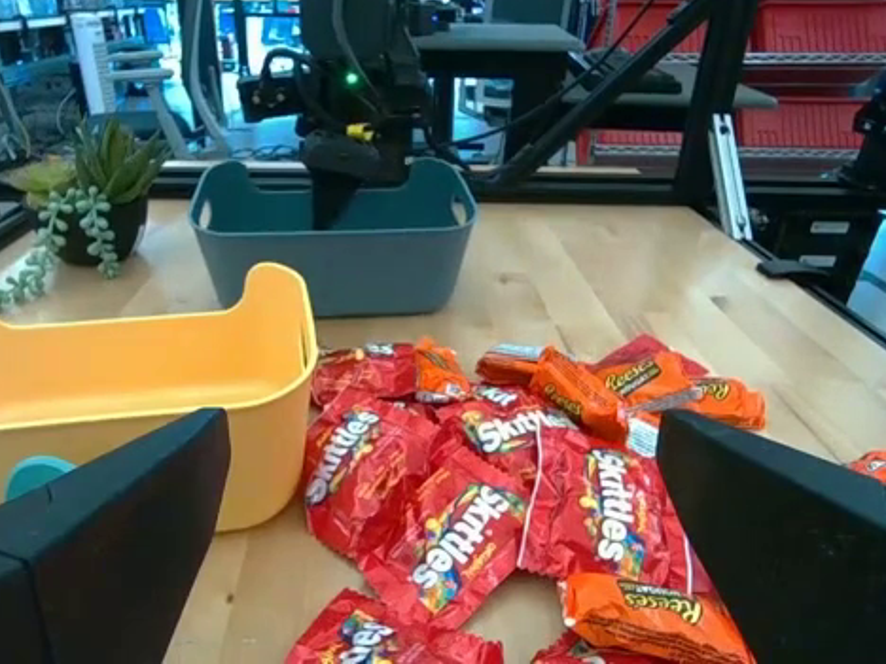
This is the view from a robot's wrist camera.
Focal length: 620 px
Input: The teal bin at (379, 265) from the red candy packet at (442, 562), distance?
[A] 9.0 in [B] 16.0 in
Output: [A] 9.0 in
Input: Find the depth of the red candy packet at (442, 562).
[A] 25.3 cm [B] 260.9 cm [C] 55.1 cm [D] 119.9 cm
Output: [A] 25.3 cm
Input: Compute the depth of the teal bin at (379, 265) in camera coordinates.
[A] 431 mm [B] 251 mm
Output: [A] 431 mm
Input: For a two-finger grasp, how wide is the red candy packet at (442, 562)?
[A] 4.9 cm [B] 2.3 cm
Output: [A] 4.9 cm
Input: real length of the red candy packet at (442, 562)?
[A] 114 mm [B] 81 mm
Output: [B] 81 mm
